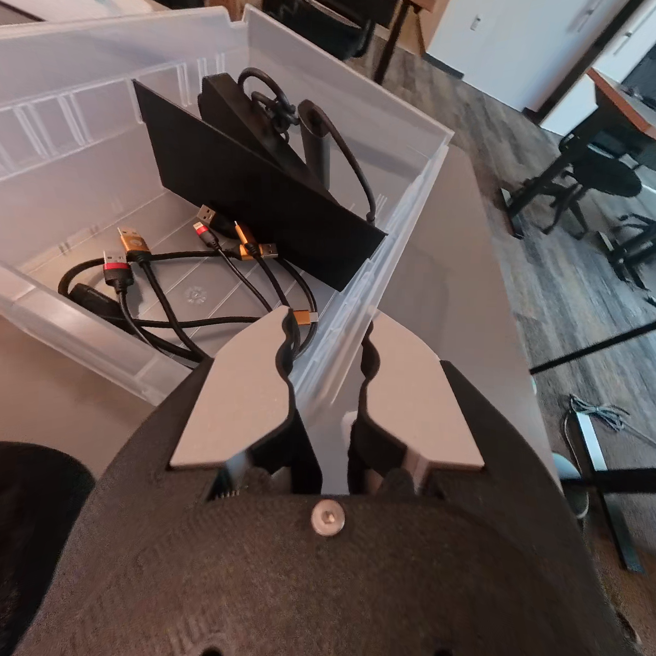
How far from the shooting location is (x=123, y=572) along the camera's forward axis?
0.142 feet

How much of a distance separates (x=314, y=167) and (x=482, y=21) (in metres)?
4.712

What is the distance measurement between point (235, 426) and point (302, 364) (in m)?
0.123

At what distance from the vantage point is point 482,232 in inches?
15.19

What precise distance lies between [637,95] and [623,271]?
121.5 cm

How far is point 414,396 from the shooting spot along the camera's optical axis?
0.080 metres

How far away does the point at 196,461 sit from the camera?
0.063m

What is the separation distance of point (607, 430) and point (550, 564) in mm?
1872

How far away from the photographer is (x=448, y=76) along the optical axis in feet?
11.249

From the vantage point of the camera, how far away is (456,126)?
2.646 meters

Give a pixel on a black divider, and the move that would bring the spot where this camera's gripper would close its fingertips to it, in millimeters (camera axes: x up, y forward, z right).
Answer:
(227,188), offset (93, 55, -73)

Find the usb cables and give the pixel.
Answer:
(160, 284)

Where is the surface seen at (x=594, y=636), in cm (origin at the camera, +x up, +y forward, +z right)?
(-4.5, 4.0, 3.9)

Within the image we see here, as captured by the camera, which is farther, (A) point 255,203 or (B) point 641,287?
(B) point 641,287

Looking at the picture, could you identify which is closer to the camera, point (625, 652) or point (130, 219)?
point (625, 652)

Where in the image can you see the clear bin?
(89, 340)

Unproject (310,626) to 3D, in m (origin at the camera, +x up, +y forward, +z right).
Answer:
(-0.042, 0.038, -0.002)

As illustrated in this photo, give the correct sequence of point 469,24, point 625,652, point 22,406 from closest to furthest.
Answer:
1. point 625,652
2. point 22,406
3. point 469,24

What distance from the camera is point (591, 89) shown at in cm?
325.5

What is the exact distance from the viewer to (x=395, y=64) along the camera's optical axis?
3.013 m
